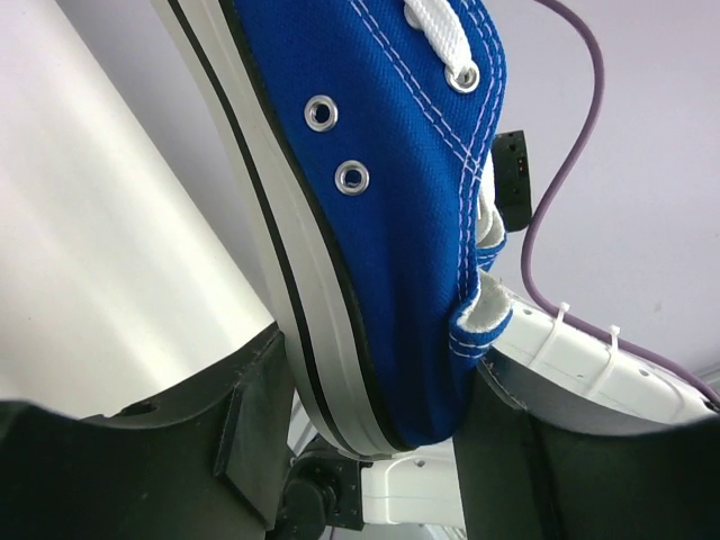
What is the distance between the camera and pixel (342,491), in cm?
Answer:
I'd estimate 35.7 cm.
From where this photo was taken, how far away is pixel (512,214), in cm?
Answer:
Roughly 30.4 cm.
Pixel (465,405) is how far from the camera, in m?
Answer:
It's roughly 0.102 m from the lens.
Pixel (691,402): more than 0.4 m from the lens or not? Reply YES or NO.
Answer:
NO.
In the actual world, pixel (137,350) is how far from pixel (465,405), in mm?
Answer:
Close to 405 mm.
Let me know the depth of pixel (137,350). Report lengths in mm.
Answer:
Roughly 422 mm.
